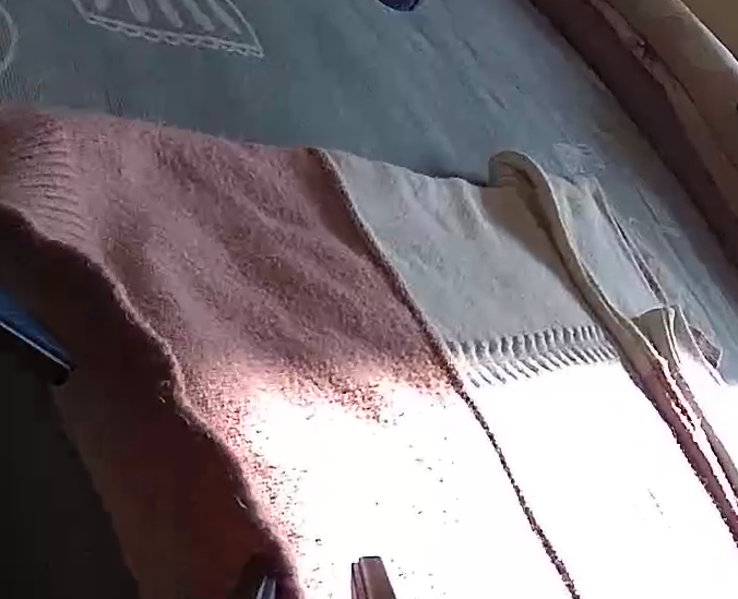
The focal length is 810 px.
Estimate the camera's range to the spot at (309, 277). Measure in centimetres. Reply in plain English. It's 26.7 cm away.
How far away from the viewer does the spot at (169, 561) sit, in centimetres? Reply in plain English. I'd say 15.9 cm.
Am I right that the spot at (581, 195) is closer to the camera than the spot at (59, 539), or not? No
